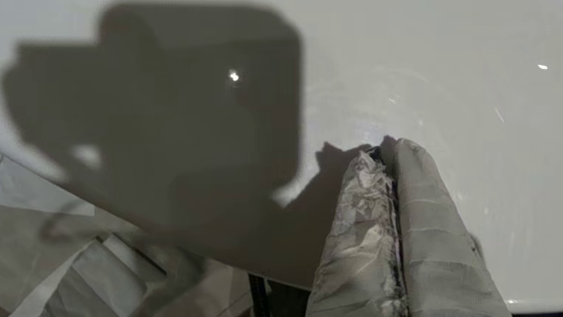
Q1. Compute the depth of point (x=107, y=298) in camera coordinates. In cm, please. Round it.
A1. approx. 59 cm

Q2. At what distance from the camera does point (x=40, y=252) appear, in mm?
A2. approx. 661 mm

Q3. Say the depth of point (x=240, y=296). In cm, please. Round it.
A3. approx. 70 cm

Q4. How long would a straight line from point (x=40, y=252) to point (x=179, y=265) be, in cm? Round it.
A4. approx. 17 cm

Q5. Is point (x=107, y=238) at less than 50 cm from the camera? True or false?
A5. false

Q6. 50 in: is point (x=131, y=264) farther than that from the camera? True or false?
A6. false

